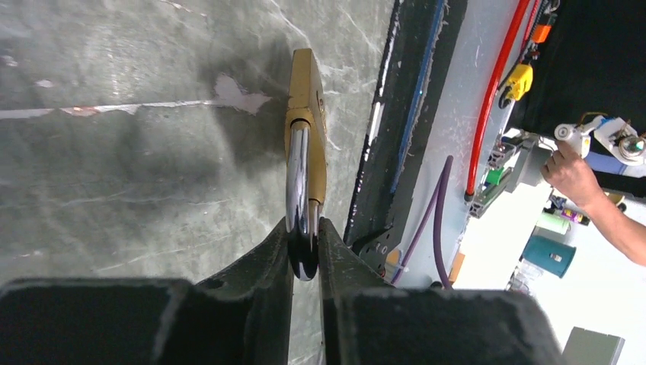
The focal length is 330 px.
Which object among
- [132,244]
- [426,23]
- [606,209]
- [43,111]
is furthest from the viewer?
[606,209]

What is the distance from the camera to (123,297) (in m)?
0.033

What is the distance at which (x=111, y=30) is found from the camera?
0.346ft

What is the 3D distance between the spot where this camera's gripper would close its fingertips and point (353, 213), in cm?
14.9

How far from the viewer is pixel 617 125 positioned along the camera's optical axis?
2.340 ft

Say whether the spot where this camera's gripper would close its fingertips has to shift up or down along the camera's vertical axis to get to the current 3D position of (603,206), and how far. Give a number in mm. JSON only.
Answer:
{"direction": "down", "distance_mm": 34}

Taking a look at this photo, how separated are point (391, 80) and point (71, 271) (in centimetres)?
23.0

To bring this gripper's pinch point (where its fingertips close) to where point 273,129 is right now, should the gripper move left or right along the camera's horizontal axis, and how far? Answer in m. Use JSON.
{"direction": "left", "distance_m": 0.020}

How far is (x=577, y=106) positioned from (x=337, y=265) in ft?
3.143

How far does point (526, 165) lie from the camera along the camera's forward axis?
89.2 centimetres

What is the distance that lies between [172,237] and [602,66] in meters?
0.952

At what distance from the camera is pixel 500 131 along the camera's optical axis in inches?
25.52

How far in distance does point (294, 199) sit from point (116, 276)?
0.299 feet

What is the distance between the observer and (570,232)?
2.200 meters

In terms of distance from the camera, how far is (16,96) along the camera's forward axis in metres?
0.094

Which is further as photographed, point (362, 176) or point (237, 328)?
point (362, 176)

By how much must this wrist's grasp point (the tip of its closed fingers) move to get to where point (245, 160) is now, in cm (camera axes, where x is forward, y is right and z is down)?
(2.2, -3.4, -3.0)

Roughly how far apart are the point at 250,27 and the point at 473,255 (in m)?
2.827

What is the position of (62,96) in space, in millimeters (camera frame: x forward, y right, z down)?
(102, -82, -28)

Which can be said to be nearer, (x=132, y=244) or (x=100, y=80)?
(x=100, y=80)

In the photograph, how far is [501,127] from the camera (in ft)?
2.130

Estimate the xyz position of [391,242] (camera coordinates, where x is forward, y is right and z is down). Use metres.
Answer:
(0.383, 0.080, 0.067)

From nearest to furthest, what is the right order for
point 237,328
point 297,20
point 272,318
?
point 237,328
point 272,318
point 297,20

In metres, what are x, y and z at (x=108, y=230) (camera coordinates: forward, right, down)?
(0.130, -0.085, 0.018)

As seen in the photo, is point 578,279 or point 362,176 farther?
point 578,279

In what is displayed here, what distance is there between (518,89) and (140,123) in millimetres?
588

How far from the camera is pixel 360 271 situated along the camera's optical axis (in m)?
0.085
